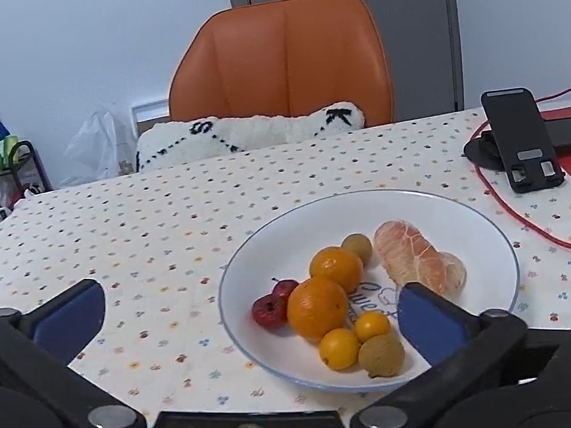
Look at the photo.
For my lab report, what is the width of the orange fruit at (316, 305), in mm? 42 mm
I'd like the distance from the camera to the small red fruit at (268, 308). Report lengths in mm. 306 mm
How far do you reckon the small red fruit at (268, 308) is from the white plate at (282, 250), in mm? 72 mm
